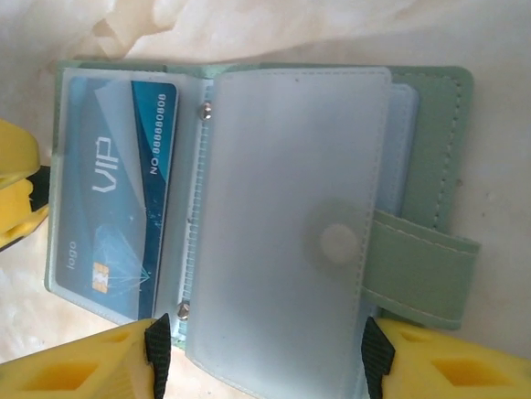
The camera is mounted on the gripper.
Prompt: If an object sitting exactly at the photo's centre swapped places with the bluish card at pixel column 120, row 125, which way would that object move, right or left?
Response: left

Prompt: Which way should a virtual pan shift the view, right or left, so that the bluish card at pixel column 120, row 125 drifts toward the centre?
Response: left

